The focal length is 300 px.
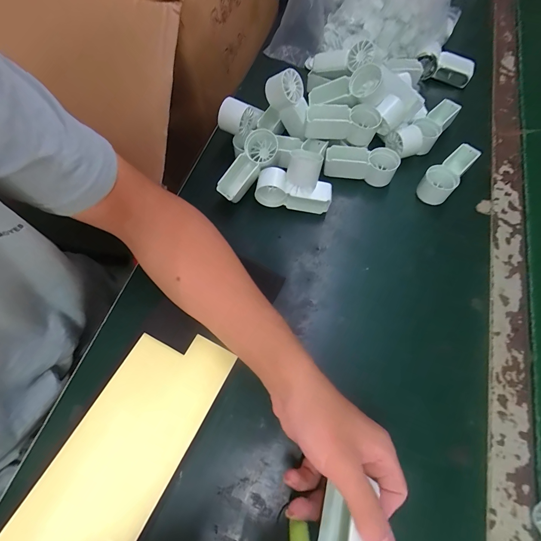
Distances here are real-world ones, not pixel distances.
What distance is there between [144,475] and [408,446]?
249 mm

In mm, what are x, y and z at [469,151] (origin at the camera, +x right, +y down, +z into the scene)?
(269, -161, 402)

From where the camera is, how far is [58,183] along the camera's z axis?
230 millimetres

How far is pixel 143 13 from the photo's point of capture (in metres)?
0.31

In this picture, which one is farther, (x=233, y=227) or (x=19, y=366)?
(x=233, y=227)

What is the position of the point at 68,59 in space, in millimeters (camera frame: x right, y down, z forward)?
(-234, -244, 345)

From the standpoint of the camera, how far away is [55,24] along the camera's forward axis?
1.091ft

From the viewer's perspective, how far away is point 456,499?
0.872 feet

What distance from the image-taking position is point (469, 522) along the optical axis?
25.8 centimetres

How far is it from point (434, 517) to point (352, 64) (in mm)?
528

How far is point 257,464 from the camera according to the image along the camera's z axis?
274 millimetres

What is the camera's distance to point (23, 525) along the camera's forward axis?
25.2 centimetres

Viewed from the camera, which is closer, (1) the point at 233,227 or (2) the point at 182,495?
(2) the point at 182,495

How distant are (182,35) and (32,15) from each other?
163 mm

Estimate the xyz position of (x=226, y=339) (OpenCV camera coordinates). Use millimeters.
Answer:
(-41, 64, 280)

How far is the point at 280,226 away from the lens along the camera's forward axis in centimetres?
38.0

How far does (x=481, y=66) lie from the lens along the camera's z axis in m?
0.47

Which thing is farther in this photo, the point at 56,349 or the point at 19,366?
the point at 56,349

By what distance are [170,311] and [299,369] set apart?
0.16m

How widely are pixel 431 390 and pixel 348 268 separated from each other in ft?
0.50

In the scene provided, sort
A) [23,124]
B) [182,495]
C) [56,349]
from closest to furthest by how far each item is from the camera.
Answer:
1. [23,124]
2. [182,495]
3. [56,349]

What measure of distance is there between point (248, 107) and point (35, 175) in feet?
0.81

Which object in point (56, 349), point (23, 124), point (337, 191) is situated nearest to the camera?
point (23, 124)
